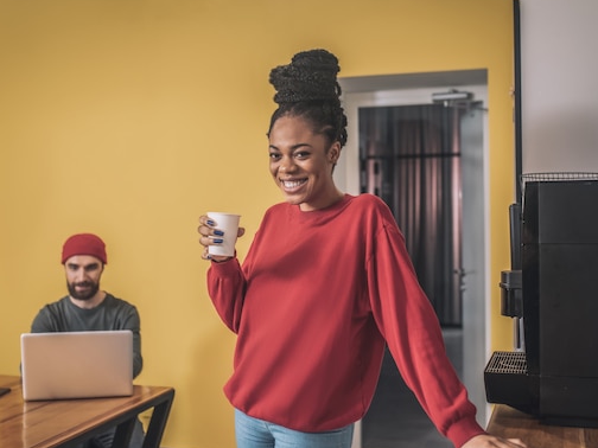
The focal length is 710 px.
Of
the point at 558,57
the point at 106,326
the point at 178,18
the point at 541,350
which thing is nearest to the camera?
the point at 541,350

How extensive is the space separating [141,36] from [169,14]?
0.63 feet

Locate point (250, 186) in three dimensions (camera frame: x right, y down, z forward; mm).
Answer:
(-243, -189, 3610)

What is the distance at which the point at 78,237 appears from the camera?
3.23 meters

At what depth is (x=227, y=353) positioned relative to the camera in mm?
3661

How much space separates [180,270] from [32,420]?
5.47 feet

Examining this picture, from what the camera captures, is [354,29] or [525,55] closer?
[525,55]

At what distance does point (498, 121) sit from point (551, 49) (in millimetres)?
1081

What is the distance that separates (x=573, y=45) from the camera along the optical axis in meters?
2.12

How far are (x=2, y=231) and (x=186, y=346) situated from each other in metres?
1.32

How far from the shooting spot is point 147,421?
3879 mm

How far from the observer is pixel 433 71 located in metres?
3.31

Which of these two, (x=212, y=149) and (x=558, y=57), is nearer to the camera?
(x=558, y=57)

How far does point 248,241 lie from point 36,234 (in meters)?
1.31

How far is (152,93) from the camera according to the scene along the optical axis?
381 cm

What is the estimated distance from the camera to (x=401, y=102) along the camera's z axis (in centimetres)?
370

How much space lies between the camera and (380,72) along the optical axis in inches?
133

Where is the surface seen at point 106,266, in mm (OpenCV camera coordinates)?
(-1052, 230, 3899)

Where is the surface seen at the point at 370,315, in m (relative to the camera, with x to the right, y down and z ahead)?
(0.15, 0.19, 1.47)

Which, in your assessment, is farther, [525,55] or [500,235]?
[500,235]

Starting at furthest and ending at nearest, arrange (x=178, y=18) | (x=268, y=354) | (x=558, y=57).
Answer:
1. (x=178, y=18)
2. (x=558, y=57)
3. (x=268, y=354)

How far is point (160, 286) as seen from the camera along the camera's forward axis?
378cm

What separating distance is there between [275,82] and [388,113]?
3.85 metres
